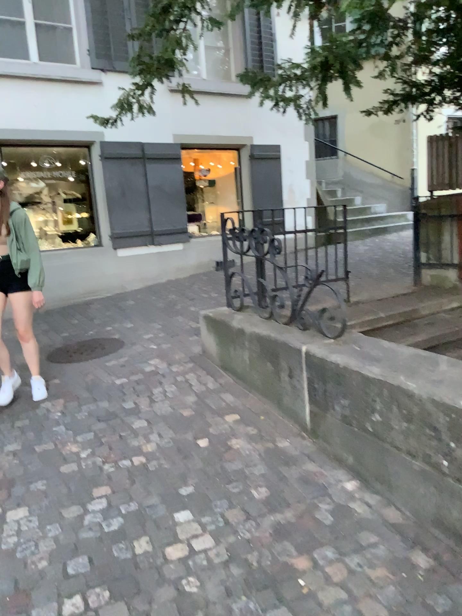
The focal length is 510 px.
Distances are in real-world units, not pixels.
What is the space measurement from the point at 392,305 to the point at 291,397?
2.30 metres

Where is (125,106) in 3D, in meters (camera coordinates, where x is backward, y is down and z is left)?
(-2.80, -1.07, 0.57)

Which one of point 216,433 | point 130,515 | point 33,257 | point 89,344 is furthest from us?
point 89,344

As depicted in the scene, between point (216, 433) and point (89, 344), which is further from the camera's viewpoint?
point (89, 344)

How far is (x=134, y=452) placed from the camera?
115 inches

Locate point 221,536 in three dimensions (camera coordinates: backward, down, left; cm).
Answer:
(-220, 101, 4)

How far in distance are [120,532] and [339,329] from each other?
5.74 ft

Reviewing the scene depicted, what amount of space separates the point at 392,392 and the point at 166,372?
7.16 ft

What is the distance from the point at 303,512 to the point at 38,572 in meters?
1.14

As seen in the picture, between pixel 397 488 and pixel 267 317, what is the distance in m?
1.72

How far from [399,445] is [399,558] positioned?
1.51ft

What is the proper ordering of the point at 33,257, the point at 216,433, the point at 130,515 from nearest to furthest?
the point at 130,515 → the point at 216,433 → the point at 33,257

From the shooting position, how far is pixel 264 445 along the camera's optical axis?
2.94 meters

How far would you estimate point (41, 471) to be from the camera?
279 centimetres

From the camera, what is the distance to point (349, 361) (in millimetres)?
2619

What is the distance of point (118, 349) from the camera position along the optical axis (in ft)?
15.4

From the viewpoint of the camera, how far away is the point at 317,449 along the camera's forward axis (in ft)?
9.46

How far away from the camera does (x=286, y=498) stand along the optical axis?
2.45 m

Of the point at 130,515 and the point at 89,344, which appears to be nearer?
the point at 130,515

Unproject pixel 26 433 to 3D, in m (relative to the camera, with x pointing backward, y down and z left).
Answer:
(-3.24, 0.83, 1.29)

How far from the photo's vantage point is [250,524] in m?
2.27

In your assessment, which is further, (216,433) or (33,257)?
(33,257)

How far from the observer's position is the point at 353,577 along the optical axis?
6.41 feet
